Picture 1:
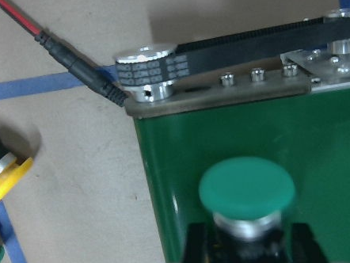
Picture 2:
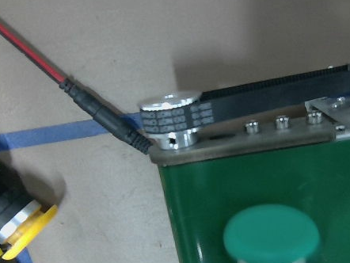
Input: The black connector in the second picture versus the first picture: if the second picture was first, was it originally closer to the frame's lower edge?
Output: Yes
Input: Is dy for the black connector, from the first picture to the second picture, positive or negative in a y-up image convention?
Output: Negative
